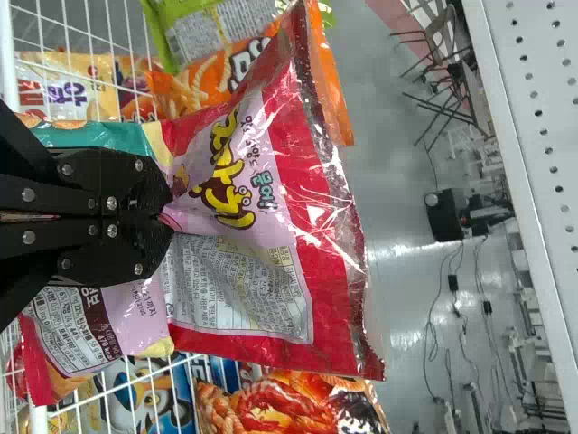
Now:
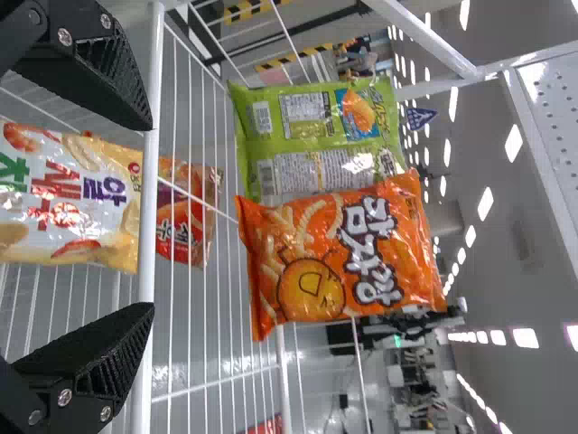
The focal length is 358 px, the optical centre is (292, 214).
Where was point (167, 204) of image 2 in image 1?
[131, 99]
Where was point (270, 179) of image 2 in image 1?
[178, 49]
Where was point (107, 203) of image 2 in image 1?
[68, 106]
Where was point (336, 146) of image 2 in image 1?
out of view
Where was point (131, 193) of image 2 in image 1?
[89, 94]
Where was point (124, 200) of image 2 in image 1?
[83, 101]
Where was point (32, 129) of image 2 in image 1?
out of view
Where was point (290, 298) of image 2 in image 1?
hidden
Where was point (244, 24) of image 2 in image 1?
out of view
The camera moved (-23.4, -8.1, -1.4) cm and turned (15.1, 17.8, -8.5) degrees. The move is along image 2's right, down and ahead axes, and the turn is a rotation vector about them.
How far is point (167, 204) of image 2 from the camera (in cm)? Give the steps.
In image 1: (131, 99)
Lens distortion: small
Corrected for the turn = (131, 99) rotated by (-15.1, -17.8, 8.5) degrees = (3, 150)
Shift in x = 3 - 167 = -164 px
Pixels from centre = 3 - 292 = -289 px
Depth = (focal length · move right - pixels from centre · move ahead) / shift = (358 · (-23.4) - (-289) · (-1.4)) / (-164) = (-8377.2 - 404.6) / (-164) = -8781.8 / (-164) = 53.5 cm
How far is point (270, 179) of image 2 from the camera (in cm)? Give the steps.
In image 1: (178, 49)
Lens distortion: small
Corrected for the turn = (178, 49) rotated by (-15.1, -17.8, 8.5) degrees = (78, 114)
Shift in x = 78 - 270 = -192 px
Pixels from centre = 78 - 292 = -214 px
Depth = (focal length · move right - pixels from centre · move ahead) / shift = (358 · (-23.4) - (-214) · (-1.4)) / (-192) = (-8377.2 - 299.6) / (-192) = -8676.8 / (-192) = 45.2 cm
